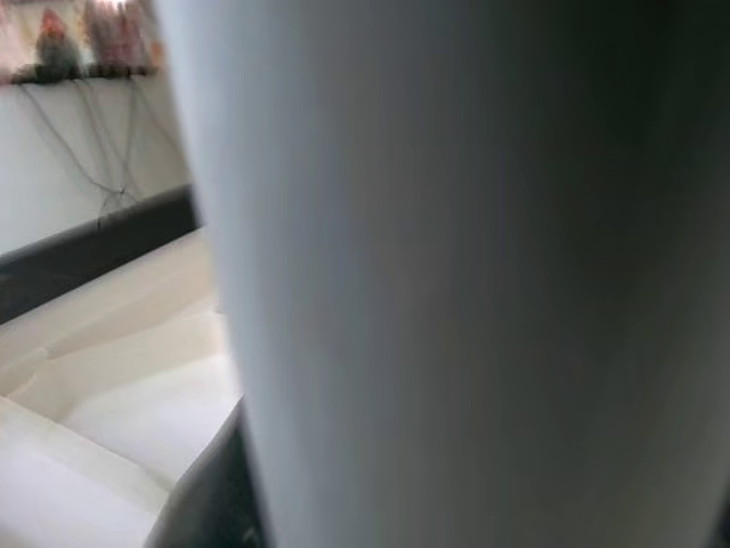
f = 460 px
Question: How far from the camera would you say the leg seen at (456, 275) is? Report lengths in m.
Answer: It's roughly 0.057 m from the lens.

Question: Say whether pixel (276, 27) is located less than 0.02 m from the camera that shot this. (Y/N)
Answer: N

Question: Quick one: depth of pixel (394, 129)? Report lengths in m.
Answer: That's 0.053 m.

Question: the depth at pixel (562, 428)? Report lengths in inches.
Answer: I'd say 2.6 in.

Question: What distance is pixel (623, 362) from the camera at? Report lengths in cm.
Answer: I'd estimate 6.2 cm.

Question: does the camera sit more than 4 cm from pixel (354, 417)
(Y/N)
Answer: Y

